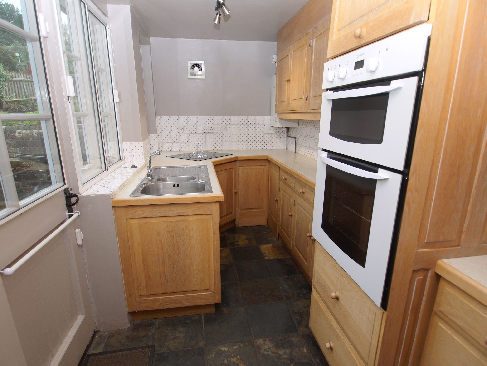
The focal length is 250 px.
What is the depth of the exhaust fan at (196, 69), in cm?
315.9
